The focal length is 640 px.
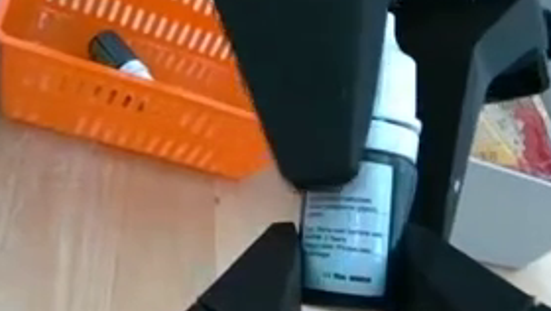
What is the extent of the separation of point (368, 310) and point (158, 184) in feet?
0.74

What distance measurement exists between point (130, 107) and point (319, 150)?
0.673 feet

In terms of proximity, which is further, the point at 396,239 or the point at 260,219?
the point at 260,219

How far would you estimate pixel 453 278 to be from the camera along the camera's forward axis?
82 millimetres

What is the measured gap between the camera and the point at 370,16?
9.2 cm

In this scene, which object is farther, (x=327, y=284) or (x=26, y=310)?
(x=26, y=310)

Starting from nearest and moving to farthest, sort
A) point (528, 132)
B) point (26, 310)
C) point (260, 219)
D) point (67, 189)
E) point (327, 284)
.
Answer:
point (327, 284) → point (26, 310) → point (67, 189) → point (260, 219) → point (528, 132)

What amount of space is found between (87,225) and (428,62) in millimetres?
182

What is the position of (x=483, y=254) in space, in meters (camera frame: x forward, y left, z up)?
(0.384, -0.125, -0.060)

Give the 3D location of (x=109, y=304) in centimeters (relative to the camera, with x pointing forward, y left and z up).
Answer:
(25.7, 6.7, -6.0)

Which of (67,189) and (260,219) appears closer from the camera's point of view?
(67,189)

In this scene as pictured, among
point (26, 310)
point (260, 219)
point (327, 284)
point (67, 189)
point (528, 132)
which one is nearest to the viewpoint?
point (327, 284)

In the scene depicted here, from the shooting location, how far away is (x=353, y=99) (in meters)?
0.09

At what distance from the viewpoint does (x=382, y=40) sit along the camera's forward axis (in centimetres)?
9.4

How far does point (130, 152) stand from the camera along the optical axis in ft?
1.02

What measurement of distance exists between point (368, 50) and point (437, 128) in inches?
1.94

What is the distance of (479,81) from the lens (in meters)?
0.14

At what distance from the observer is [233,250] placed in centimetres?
30.6

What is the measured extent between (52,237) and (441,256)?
210 millimetres

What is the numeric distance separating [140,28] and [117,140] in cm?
9.2

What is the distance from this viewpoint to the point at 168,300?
10.71 inches

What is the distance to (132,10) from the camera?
0.36 metres

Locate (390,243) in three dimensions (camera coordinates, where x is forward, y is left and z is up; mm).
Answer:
(95, -17, -13)
